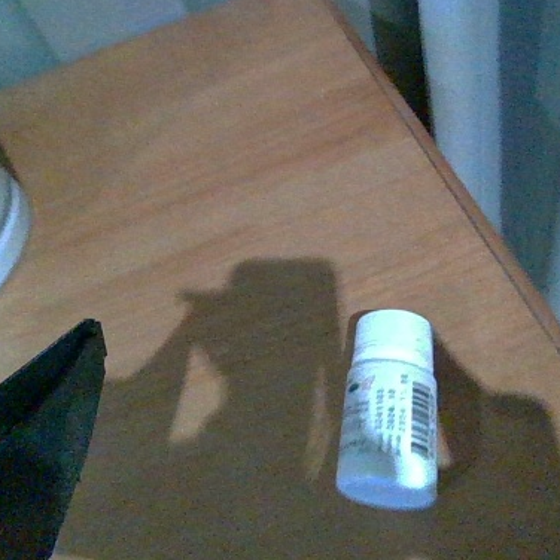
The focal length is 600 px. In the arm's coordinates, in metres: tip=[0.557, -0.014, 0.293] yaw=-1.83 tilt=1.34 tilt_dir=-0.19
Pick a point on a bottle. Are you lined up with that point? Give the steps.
Bottle: at (390, 423)
Spot straight below the gripper: (425, 553)
Offset right in the image ~ -0.002 m
Offset up in the image ~ 0.027 m
Image right, in the arm's axes = (cos(yaw), sin(yaw)) = (cos(-1.83), sin(-1.83)) = (-0.256, -0.967)
Image up, in the arm's axes = (-sin(yaw), cos(yaw)) = (0.967, -0.256)
Move = offset right * image right + offset up * image up = -0.002 * (-0.256, -0.967) + 0.027 * (0.967, -0.256) = (0.027, -0.005) m
New position = tip + move = (0.557, -0.014) + (0.027, -0.005) = (0.584, -0.019) m
Length of the move = sqrt(0.027**2 + (-0.005)**2) = 0.027 m
Lined up (within 0.02 m)? 0.027 >= 0.02, so no
